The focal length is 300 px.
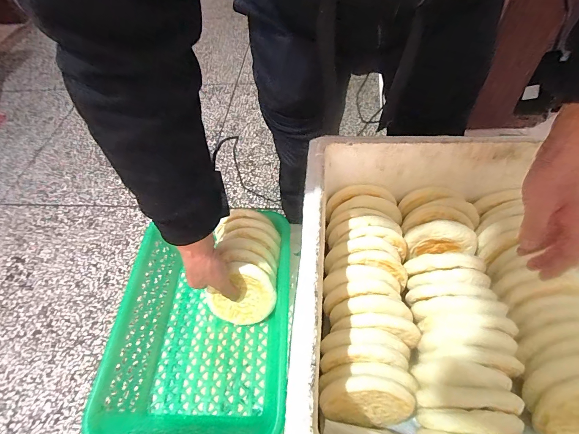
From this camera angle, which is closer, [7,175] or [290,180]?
[290,180]

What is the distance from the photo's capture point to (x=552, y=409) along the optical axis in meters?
0.362

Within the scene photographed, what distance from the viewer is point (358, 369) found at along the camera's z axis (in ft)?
1.203

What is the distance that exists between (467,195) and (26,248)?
1.437 metres

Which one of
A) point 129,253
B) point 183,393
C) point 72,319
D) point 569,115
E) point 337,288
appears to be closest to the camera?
point 569,115

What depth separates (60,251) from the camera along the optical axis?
111.5cm

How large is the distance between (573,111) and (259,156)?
1129 mm

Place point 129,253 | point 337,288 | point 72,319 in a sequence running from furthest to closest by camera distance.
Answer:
1. point 129,253
2. point 72,319
3. point 337,288

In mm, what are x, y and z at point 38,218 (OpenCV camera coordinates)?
(-1000, 6, 1209)

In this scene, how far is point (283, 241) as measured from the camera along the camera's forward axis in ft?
1.746

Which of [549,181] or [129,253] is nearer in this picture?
[549,181]

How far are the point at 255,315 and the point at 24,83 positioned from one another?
222.6cm

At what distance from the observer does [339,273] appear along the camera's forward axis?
1.471ft

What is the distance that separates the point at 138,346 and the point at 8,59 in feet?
8.275

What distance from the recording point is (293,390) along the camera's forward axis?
0.925 ft

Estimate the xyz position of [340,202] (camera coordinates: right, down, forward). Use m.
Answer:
(0.087, -0.026, 0.523)

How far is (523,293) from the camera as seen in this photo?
16.86 inches

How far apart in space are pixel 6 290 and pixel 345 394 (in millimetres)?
1248

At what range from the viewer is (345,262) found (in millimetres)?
453

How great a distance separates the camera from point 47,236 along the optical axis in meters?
1.161

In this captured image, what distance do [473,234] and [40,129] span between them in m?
1.954

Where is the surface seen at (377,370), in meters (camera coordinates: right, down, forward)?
(0.106, 0.184, 0.365)
